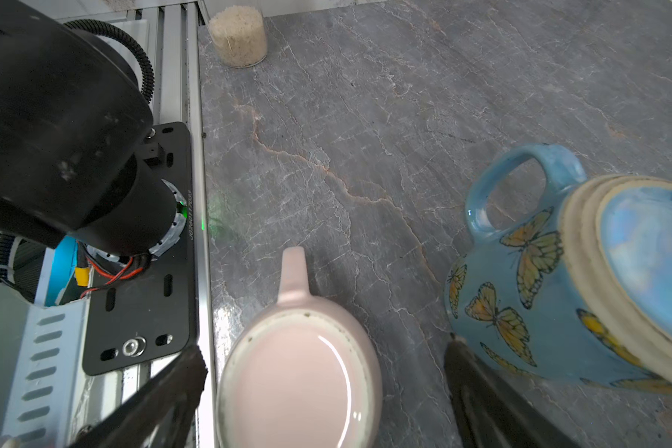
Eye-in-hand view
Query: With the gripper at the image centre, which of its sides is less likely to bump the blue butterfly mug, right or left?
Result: left
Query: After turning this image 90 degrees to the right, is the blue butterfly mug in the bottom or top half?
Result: bottom
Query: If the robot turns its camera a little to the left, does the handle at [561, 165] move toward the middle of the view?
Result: no
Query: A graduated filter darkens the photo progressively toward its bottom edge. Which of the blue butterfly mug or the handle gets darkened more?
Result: the blue butterfly mug
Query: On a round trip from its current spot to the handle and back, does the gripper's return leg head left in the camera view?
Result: yes
